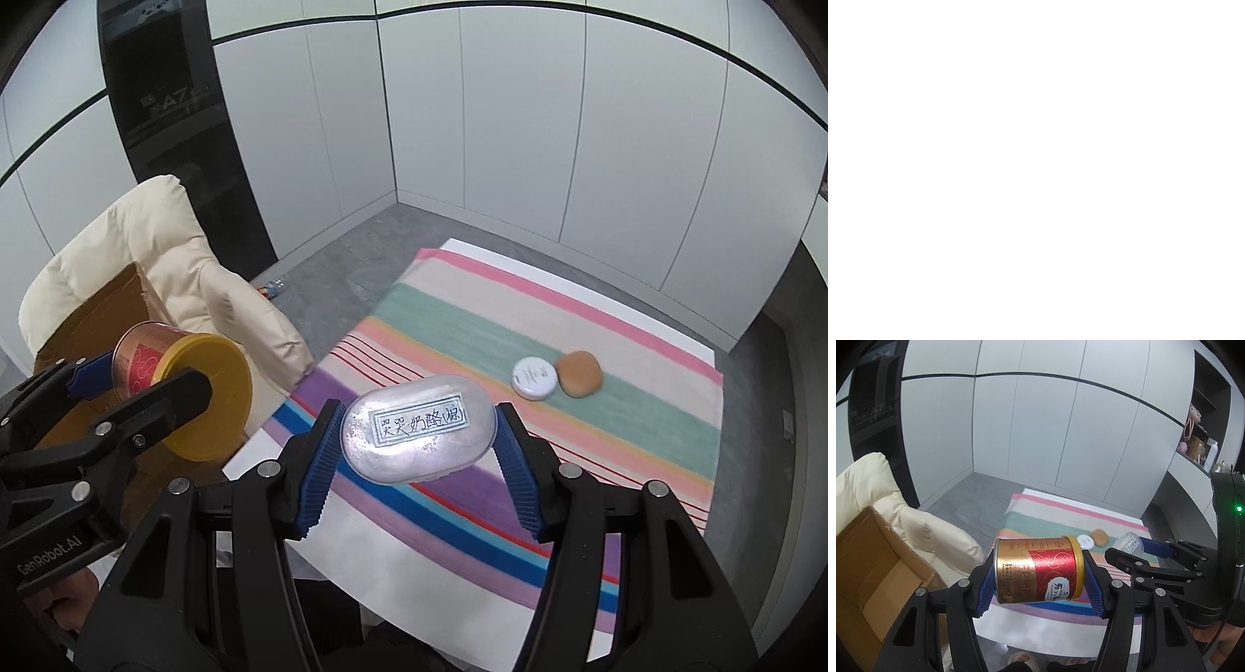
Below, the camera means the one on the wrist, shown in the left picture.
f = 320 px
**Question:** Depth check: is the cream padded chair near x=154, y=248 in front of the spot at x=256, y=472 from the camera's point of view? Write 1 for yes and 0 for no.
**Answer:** 0

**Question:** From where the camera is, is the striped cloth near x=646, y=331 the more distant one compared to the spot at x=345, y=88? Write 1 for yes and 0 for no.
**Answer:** 0

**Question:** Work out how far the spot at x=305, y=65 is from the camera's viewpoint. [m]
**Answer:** 0.856 m.

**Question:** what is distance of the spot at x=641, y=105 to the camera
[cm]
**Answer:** 61.6 cm.

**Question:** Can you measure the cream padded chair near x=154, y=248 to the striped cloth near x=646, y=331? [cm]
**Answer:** 91.5 cm.

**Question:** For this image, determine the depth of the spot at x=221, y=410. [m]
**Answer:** 0.118 m.

